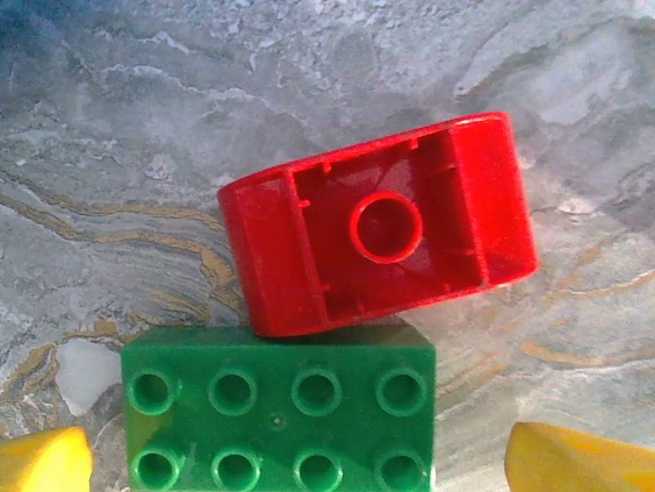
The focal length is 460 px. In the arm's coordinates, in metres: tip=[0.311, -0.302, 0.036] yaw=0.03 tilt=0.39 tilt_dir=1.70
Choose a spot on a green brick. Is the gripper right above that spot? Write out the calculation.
Green brick: at (278, 410)
Where the gripper would land: (295, 451)
Error right in the image: about -0.003 m
Error up in the image: about 0.010 m
Image right, in the arm's axes = (cos(yaw), sin(yaw)) = (cos(0.03), sin(0.03)) = (1.000, 0.030)
Image up, in the arm's axes = (-sin(yaw), cos(yaw)) = (-0.030, 1.000)
Move = error right * image right + error up * image up = -0.003 * (1.000, 0.030) + 0.010 * (-0.030, 1.000) = (-0.003, 0.010) m
New position = tip + move = (0.311, -0.302) + (-0.003, 0.010) = (0.308, -0.292) m
Length of the move = sqrt((-0.003)^2 + 0.010^2) = 0.010 m
Lined up (within 0.02 m)? 0.010 < 0.02, so yes
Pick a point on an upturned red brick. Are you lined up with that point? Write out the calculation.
Upturned red brick: at (376, 239)
Where the gripper would land: (295, 451)
Error right in the image: about 0.016 m
Error up in the image: about 0.044 m
Image right, in the arm's axes = (cos(yaw), sin(yaw)) = (cos(0.03), sin(0.03)) = (1.000, 0.030)
Image up, in the arm's axes = (-sin(yaw), cos(yaw)) = (-0.030, 1.000)
Move = error right * image right + error up * image up = 0.016 * (1.000, 0.030) + 0.044 * (-0.030, 1.000) = (0.015, 0.044) m
New position = tip + move = (0.311, -0.302) + (0.015, 0.044) = (0.326, -0.258) m
Length of the move = sqrt(0.015^2 + 0.044^2) = 0.046 m
Lined up (within 0.02 m)? 0.046 >= 0.02, so no
